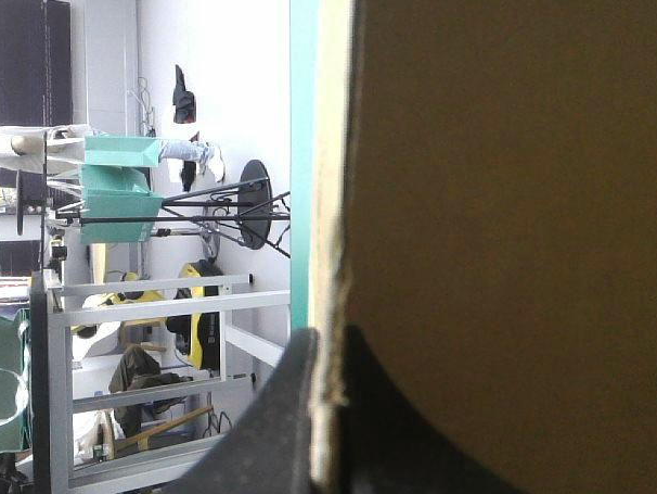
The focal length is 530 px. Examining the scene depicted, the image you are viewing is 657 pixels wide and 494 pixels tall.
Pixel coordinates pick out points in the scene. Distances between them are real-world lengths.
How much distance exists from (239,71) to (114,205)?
1.161 metres

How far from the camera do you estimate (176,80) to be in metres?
3.624

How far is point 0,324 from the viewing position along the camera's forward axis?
1.465 metres

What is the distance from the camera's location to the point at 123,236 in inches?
83.13

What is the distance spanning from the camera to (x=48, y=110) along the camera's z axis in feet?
11.796

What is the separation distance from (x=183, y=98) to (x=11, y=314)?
2258mm

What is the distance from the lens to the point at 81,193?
1.983 metres

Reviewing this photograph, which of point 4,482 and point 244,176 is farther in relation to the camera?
point 244,176

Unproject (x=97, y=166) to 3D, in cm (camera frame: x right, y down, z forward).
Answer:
(-89.6, -31.2, 206.6)

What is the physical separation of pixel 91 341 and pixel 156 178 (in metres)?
1.219

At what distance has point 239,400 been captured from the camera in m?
3.129

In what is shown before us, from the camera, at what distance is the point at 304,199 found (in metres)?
0.579

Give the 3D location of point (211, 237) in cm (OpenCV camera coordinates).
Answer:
(-74.8, -6.3, 343.3)

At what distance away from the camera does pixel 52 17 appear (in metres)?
3.578

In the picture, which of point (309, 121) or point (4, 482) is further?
point (4, 482)

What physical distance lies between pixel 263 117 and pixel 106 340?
194.9 centimetres

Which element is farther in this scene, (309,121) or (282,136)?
(282,136)

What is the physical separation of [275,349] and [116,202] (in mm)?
966

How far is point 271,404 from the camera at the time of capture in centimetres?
8.6

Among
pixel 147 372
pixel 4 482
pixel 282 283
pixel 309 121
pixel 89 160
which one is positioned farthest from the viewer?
pixel 147 372

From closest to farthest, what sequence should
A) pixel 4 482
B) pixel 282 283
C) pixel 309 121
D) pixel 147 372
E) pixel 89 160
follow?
pixel 309 121 → pixel 4 482 → pixel 89 160 → pixel 282 283 → pixel 147 372

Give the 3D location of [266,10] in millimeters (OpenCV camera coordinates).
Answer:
(-291, -1108, 2475)

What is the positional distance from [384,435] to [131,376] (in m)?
3.566
